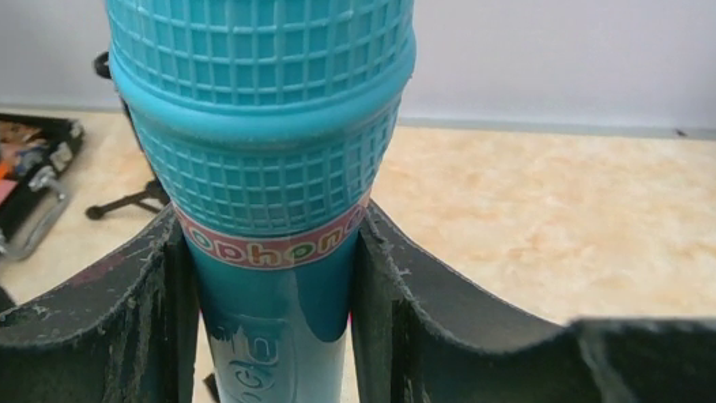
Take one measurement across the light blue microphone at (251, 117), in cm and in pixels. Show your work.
Real span ≈ 3.7 cm
Edges: (134, 117), (395, 117)
Apparent span = 395 - 134 = 261 px
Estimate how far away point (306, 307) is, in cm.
11.1
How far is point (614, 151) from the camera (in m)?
0.64
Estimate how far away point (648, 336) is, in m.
0.03
